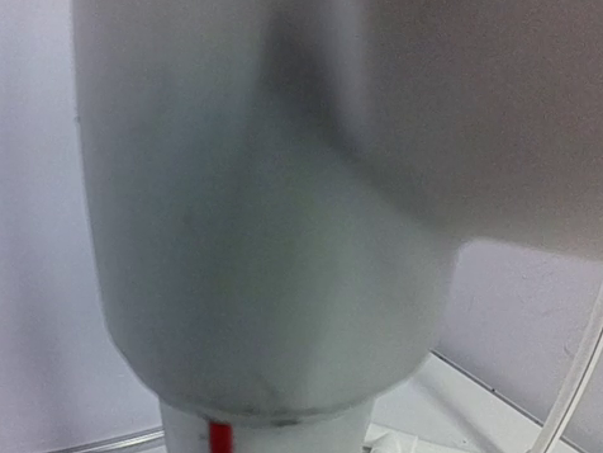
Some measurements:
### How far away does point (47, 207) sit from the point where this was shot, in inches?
~14.9 inches

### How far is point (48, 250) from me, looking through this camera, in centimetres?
~39.2 centimetres

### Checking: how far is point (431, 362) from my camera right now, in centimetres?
~69.8 centimetres

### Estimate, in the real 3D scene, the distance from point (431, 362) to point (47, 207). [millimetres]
~628 millimetres

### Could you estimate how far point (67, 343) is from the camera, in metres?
~0.428 metres

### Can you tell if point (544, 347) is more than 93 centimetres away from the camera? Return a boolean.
False

